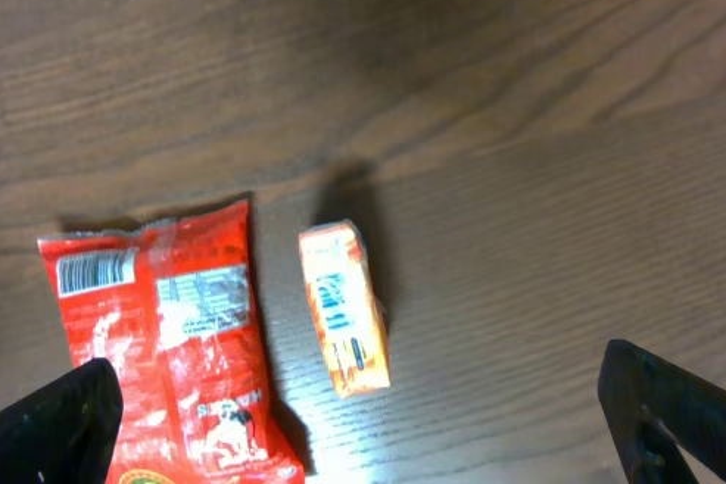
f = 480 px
If we keep only the pixel columns to the left of the packet at pixel (340, 297)'s center, is the red pouch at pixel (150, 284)'s center kept? yes
To line up the gripper with the red pouch, which way, left or right, should the gripper be moved in the camera's view? left
